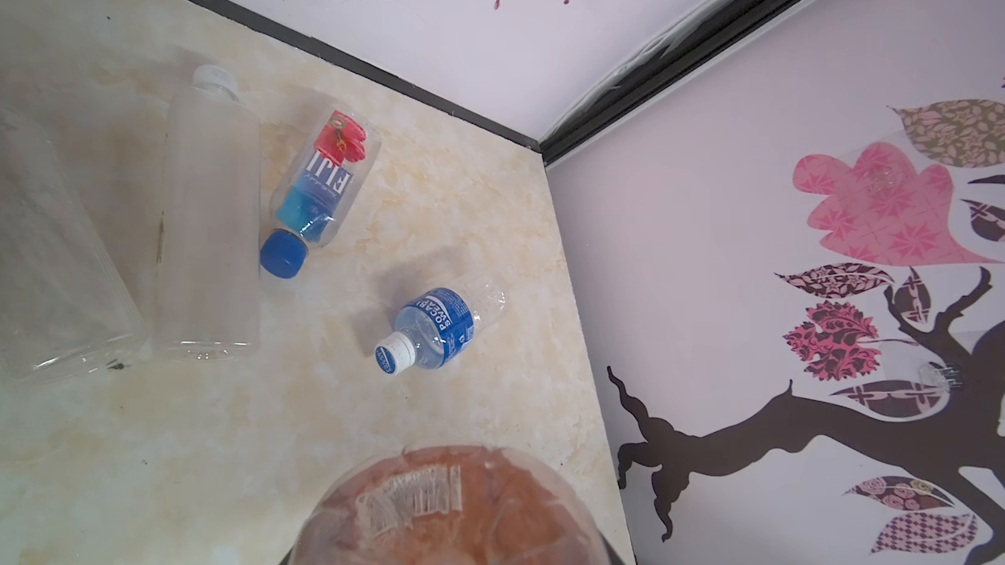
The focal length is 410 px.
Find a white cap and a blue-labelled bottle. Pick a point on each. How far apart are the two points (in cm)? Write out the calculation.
White cap: at (209, 73), depth ≈ 30.1 cm
Blue-labelled bottle: at (314, 195), depth ≈ 31.6 cm
Offset in the image plane ≈ 10.9 cm
Depth offset = 31.6 - 30.1 = 1.5 cm
Straight-line distance = sqrt(offset in the image plane^2 + depth offset^2) = sqrt(10.9^2 + 1.5^2) = 11.0 cm
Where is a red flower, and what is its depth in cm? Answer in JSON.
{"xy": [338, 142], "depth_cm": 34.6}
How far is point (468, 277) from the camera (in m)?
0.490
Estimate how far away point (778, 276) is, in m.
0.512
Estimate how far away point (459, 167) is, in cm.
53.4
